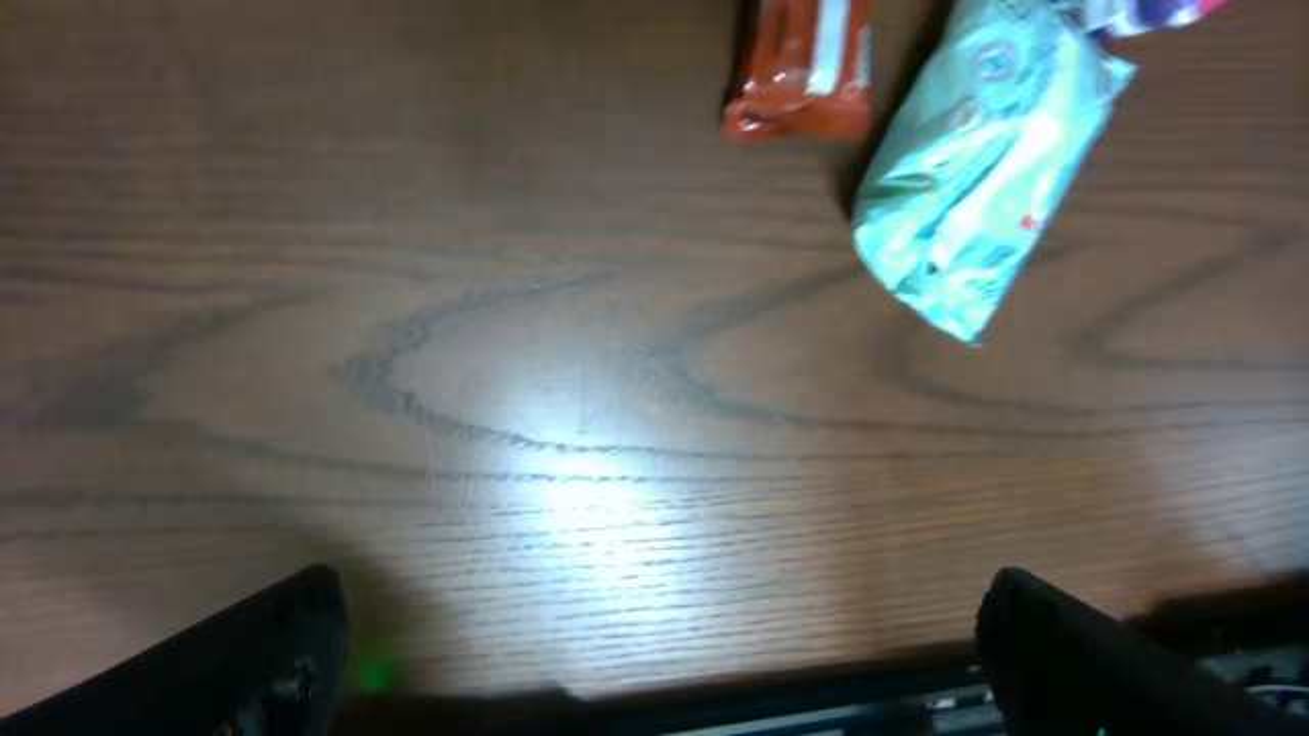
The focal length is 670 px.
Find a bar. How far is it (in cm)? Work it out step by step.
Location: (802, 64)
Edge pixels: (733, 69), (868, 69)
Apparent span = 868 - 733 = 135 px
Physical span ≈ 4.6 cm
Distance = focal length * physical span / apparent span = 670 * 4.6 / 135 = 22.8 cm
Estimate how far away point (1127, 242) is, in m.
0.282
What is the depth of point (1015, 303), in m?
0.283
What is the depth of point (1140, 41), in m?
0.257
